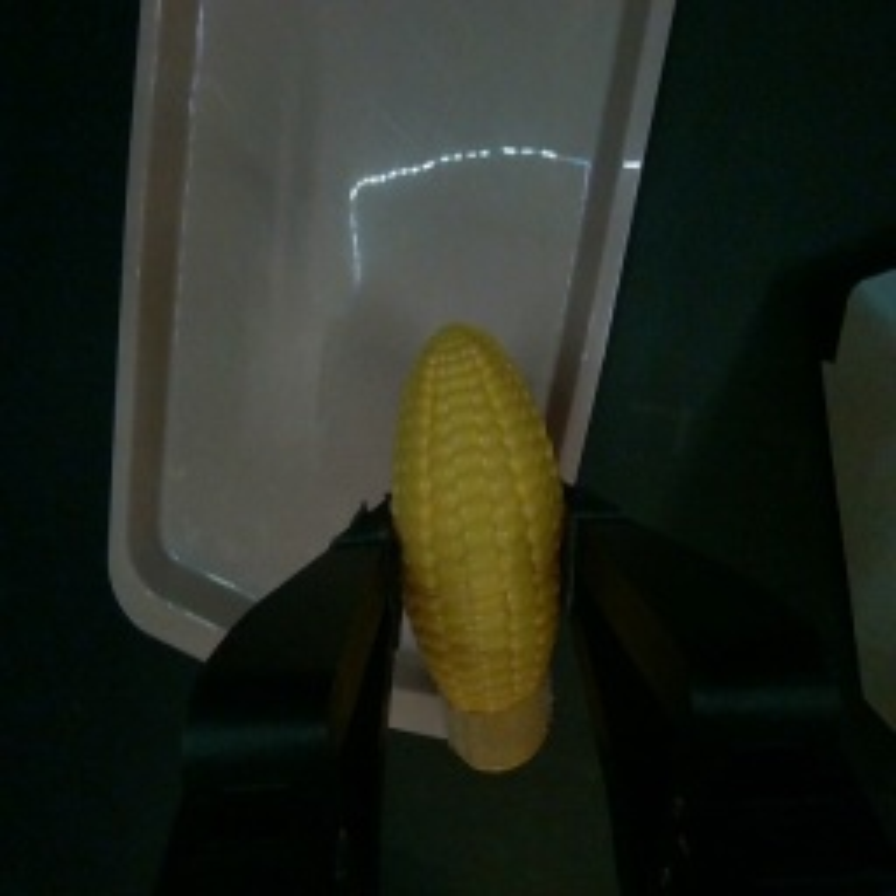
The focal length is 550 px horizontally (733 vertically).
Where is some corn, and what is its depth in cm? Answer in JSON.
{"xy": [474, 526], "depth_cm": 11.0}
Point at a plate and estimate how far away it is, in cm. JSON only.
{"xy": [299, 316], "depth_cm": 18.4}
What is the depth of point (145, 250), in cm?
17.5
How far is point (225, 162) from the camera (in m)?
0.180
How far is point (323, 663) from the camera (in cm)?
7.6
